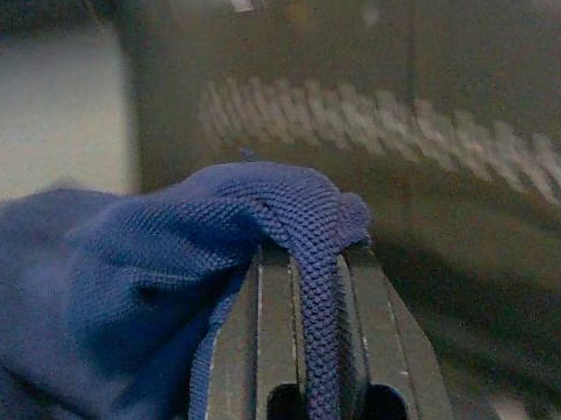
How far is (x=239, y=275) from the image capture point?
0.318 ft

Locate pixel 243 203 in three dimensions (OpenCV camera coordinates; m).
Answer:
(-0.007, -0.001, 0.089)

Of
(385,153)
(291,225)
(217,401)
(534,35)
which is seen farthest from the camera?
(385,153)

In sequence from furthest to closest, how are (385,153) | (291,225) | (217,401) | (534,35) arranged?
(385,153) → (534,35) → (291,225) → (217,401)

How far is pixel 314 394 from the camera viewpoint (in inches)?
3.07

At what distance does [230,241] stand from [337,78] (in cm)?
21.4

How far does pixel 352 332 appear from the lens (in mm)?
77

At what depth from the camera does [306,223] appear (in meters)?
0.086

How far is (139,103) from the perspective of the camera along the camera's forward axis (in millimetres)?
364

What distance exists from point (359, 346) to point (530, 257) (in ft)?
0.754

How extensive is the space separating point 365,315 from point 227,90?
27.3cm

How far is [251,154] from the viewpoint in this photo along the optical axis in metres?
0.336

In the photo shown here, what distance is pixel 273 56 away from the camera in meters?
0.297

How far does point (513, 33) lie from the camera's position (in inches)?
8.92

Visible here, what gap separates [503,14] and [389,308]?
8.18 inches

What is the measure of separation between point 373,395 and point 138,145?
0.352 meters

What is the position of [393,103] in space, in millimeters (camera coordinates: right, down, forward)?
(66, -63, 271)

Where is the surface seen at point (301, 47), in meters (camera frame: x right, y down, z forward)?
(0.013, -0.103, 0.286)

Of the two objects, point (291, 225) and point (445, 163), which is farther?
point (445, 163)

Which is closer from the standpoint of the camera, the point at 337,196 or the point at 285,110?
the point at 337,196

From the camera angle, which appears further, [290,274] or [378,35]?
[378,35]

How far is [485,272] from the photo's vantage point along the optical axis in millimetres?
284

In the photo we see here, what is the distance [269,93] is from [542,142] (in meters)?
0.164
